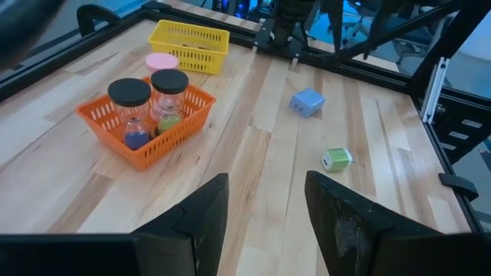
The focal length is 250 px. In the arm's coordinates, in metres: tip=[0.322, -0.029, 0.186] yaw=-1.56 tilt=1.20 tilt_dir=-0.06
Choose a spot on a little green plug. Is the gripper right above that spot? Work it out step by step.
Little green plug: at (337, 158)
Going straight down, the gripper lands: below the image
Gap right in the image ≈ 0.157 m
Gap up in the image ≈ 0.194 m
Image right, in the arm's axes = (cos(yaw), sin(yaw)) = (cos(-1.56), sin(-1.56)) = (0.011, -1.000)
Image up, in the arm's axes = (-sin(yaw), cos(yaw)) = (1.000, 0.011)
Move = gap right × image right + gap up × image up = 0.157 × (0.011, -1.000) + 0.194 × (1.000, 0.011) = (0.196, -0.155) m
Target = tip + move = (0.322, -0.029) + (0.196, -0.155) = (0.518, -0.184) m
Length of the move = √(0.196² + (-0.155)²) = 0.250 m
Lined up (within 0.02 m)? 0.250 ≥ 0.02, so no
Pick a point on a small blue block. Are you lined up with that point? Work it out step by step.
Small blue block: at (307, 101)
Going straight down, the gripper lands: below the image
Gap right in the image ≈ 0.132 m
Gap up in the image ≈ 0.333 m
Image right, in the arm's axes = (cos(yaw), sin(yaw)) = (cos(-1.56), sin(-1.56)) = (0.011, -1.000)
Image up, in the arm's axes = (-sin(yaw), cos(yaw)) = (1.000, 0.011)
Move = gap right × image right + gap up × image up = 0.132 × (0.011, -1.000) + 0.333 × (1.000, 0.011) = (0.334, -0.128) m
Target = tip + move = (0.322, -0.029) + (0.334, -0.128) = (0.656, -0.157) m
Length of the move = √(0.334² + (-0.128)²) = 0.358 m
Lined up (within 0.02 m)? 0.358 ≥ 0.02, so no
